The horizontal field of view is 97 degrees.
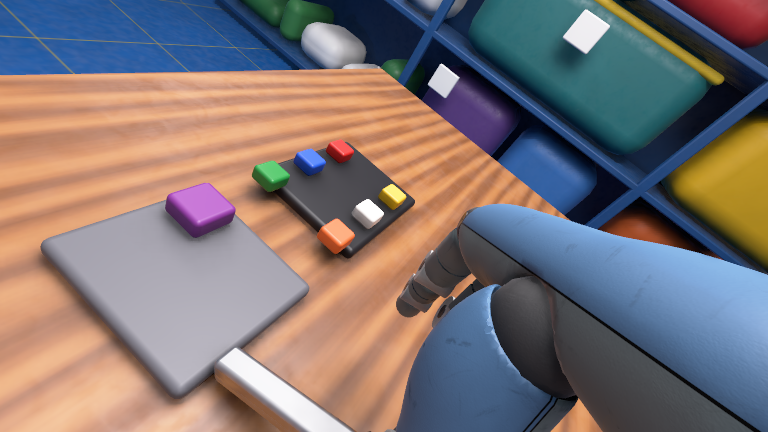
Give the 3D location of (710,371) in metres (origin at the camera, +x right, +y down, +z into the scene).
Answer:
(0.058, 0.028, 0.060)

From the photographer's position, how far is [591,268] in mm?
94

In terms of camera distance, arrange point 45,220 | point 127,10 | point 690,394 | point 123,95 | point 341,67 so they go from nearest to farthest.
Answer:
1. point 690,394
2. point 45,220
3. point 123,95
4. point 127,10
5. point 341,67

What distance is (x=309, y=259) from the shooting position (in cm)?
43.3

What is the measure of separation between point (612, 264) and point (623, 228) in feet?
8.028

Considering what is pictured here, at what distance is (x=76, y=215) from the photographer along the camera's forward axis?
0.329m

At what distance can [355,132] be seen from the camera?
0.732 metres

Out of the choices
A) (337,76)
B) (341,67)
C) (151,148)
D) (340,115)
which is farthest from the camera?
(341,67)

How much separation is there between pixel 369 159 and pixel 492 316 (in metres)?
0.591

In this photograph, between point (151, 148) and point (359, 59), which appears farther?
point (359, 59)

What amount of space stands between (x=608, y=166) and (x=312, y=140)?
187.0cm

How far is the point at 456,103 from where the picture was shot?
2.249m

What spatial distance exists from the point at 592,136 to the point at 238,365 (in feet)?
7.461

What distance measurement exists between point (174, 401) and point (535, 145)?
2.251 m

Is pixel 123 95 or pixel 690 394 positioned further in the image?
pixel 123 95

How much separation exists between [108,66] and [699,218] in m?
3.206

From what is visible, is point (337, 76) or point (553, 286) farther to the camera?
point (337, 76)

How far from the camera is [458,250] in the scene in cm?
20.6

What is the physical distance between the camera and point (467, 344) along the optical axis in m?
0.111

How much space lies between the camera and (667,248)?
0.296 feet

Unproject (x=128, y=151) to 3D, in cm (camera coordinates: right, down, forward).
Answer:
(-30.6, -7.7, 40.9)

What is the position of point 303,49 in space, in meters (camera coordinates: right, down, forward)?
(-0.637, -1.317, 2.699)

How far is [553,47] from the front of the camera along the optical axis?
189.4 centimetres
